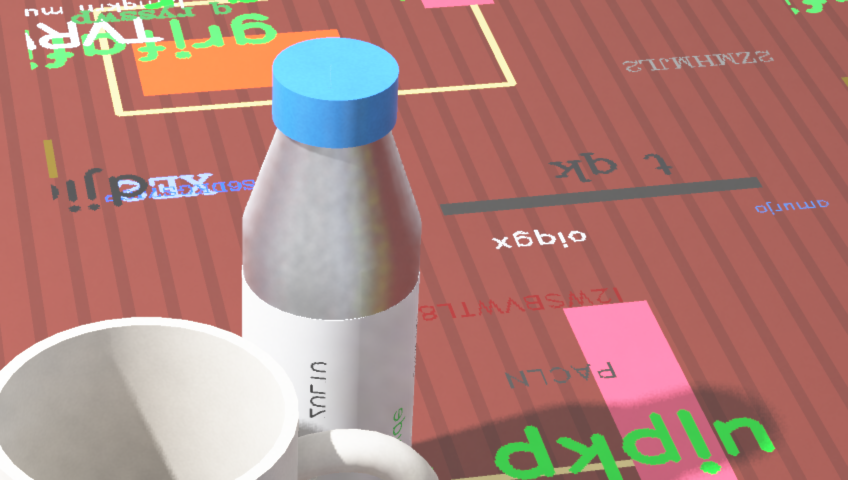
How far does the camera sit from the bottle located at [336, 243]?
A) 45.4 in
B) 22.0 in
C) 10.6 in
B) 22.0 in

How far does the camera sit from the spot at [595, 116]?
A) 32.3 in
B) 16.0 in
A) 32.3 in

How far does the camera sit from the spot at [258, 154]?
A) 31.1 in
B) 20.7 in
A) 31.1 in

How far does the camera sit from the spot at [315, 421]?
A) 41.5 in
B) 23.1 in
B) 23.1 in

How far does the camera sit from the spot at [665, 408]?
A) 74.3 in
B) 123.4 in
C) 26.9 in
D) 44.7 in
C) 26.9 in

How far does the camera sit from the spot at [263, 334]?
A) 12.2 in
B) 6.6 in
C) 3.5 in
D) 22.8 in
D) 22.8 in

